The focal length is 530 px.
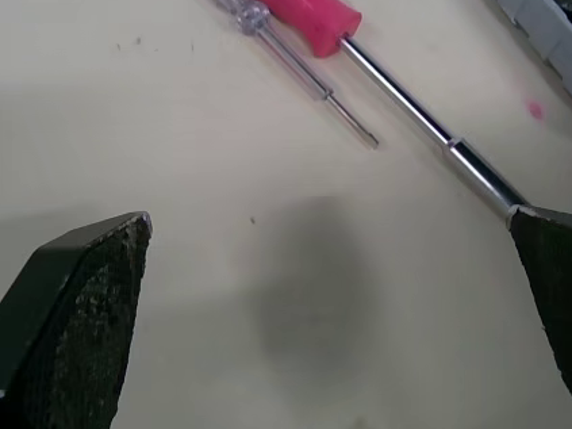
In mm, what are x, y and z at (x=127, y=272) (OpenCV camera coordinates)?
(-26, 10, 90)

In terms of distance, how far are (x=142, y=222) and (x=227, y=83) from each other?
0.081 m

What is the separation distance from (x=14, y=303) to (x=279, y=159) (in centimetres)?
10.2

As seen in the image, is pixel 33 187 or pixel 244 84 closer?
pixel 33 187

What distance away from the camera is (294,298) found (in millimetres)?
136

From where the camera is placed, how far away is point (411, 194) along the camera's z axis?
16.4 cm

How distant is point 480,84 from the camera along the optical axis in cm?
20.2

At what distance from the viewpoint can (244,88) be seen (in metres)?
0.167

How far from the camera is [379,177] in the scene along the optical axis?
164 millimetres

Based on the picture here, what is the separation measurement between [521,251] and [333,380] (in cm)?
5.5

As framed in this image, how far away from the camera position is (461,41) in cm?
21.3

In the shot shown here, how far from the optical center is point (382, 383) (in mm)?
132

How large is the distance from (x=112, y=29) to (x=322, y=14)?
0.070 m

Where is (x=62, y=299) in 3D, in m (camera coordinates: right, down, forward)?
(-0.027, 0.010, 0.065)

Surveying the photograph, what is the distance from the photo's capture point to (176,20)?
0.175 metres

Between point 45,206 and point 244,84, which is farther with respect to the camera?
point 244,84

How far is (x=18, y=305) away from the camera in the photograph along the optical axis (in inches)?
2.50

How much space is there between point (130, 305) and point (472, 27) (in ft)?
0.629

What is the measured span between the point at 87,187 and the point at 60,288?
75 millimetres

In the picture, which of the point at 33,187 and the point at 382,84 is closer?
the point at 33,187

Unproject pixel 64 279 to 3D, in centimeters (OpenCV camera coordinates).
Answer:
(-2.8, 0.8, 6.7)
